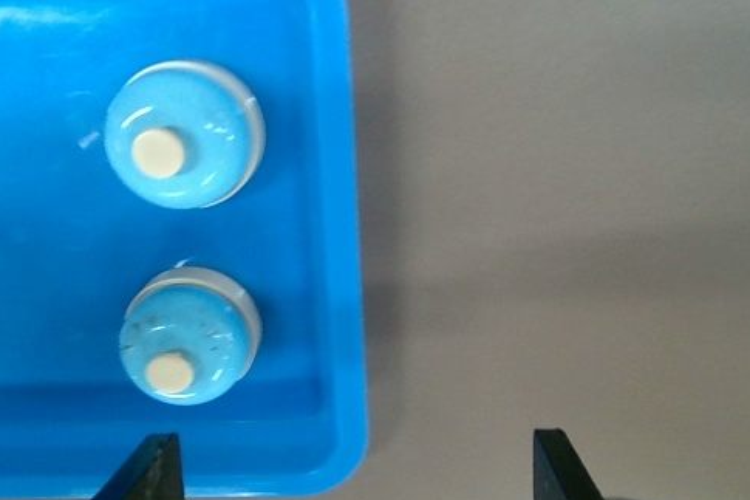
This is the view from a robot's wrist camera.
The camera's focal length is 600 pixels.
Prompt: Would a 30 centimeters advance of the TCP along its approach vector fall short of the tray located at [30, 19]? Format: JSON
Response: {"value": false}

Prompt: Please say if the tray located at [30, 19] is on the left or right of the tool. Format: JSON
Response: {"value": "left"}

